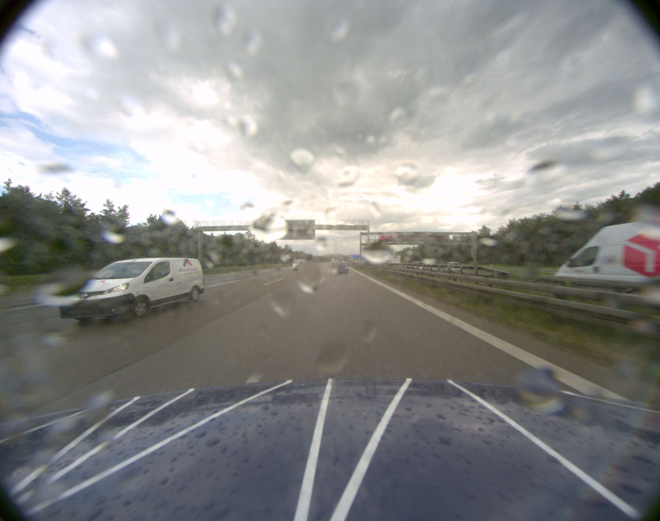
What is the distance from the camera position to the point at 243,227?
1595 inches

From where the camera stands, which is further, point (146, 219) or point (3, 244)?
point (146, 219)

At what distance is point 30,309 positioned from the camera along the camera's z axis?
9.56 metres

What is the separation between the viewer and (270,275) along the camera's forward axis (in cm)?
2961

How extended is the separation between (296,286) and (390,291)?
650cm

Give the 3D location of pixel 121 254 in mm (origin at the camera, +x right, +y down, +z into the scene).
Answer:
(-27567, -1137, 30463)

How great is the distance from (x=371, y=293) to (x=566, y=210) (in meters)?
63.0

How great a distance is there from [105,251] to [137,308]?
96.5 ft

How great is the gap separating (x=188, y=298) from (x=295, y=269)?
111 ft

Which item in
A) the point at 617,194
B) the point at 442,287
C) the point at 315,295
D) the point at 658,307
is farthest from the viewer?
the point at 617,194

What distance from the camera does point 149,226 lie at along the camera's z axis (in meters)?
44.3

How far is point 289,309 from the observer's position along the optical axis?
318 inches

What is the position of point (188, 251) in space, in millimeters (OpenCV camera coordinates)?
(-30567, -2424, 49504)

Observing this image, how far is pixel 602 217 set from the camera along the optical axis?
3927 cm

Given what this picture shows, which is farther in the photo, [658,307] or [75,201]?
[75,201]

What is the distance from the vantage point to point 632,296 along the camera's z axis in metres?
5.49

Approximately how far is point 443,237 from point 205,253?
5427 cm

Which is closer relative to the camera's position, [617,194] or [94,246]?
[94,246]

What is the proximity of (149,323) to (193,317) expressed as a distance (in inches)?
43.0

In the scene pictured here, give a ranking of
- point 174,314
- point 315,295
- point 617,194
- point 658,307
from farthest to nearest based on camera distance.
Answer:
point 617,194
point 315,295
point 174,314
point 658,307

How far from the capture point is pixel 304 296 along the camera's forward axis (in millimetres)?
10831

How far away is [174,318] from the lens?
7.25m

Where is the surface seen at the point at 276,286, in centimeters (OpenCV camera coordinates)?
(-371, 158, 1585)
